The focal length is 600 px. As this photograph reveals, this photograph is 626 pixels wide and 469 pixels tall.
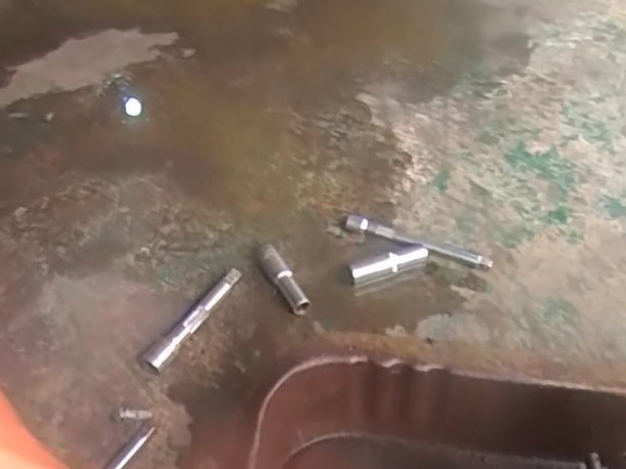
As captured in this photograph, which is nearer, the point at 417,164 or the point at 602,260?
the point at 602,260

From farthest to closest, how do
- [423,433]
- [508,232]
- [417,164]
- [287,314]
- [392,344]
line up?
[417,164] → [508,232] → [287,314] → [423,433] → [392,344]

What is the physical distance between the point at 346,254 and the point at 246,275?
0.105 metres

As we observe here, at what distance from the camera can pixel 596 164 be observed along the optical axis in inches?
27.10

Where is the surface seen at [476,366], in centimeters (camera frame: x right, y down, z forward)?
(11.0, 8.8, 40.2)

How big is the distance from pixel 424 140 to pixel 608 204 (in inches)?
8.55

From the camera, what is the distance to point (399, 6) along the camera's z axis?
3.089 feet

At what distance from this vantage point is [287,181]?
694 mm

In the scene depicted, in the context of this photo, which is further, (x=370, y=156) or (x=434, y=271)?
(x=370, y=156)

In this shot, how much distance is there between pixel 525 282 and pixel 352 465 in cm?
24.9

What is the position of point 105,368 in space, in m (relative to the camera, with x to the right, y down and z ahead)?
(-0.185, 0.119, 0.529)

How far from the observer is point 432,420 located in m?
0.443

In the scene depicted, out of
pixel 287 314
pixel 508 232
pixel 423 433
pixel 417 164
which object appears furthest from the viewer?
pixel 417 164

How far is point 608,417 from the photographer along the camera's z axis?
1.305ft

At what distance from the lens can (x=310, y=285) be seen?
1.927ft

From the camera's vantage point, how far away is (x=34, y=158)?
73.5 centimetres

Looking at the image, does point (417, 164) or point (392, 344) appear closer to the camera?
point (392, 344)

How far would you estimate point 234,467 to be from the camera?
1.538 ft

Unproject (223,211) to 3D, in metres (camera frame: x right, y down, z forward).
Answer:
(-0.099, -0.025, 0.665)

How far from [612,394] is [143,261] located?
0.437 m

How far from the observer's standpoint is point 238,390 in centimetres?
50.7

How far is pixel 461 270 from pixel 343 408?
208mm

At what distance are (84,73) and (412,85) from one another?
0.480 meters
